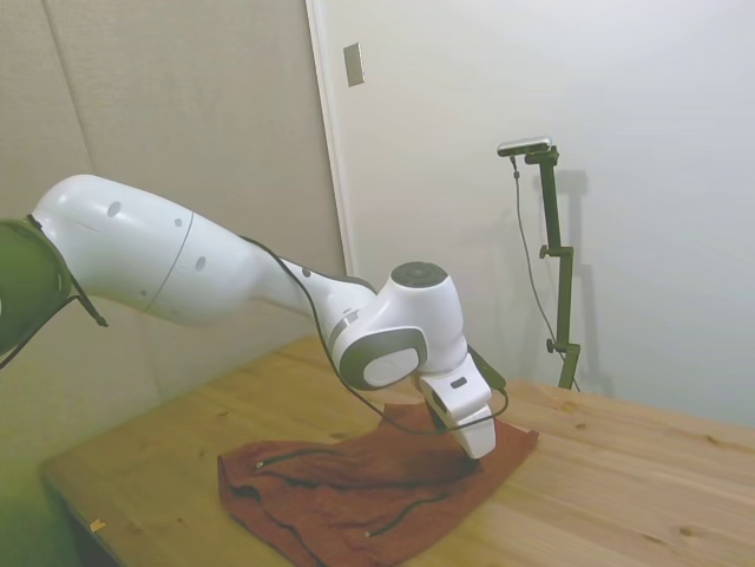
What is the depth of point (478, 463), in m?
0.70
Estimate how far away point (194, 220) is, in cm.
45.2
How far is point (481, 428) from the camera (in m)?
0.59
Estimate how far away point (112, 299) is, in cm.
41.6
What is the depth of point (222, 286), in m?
0.44
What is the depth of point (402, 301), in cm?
54.9
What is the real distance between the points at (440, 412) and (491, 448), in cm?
9.3
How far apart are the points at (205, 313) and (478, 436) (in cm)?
37.1
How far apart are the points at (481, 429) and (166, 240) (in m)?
0.43
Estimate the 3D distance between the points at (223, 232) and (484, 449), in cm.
42.3
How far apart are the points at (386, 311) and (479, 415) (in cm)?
18.6
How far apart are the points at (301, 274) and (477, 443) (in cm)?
31.5
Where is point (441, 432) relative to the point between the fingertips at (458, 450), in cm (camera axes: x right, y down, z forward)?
-2.3, -1.9, 2.9
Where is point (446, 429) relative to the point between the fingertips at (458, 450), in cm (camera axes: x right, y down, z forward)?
-1.5, -2.5, 3.0
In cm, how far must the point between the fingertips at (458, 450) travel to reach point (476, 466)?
5.2
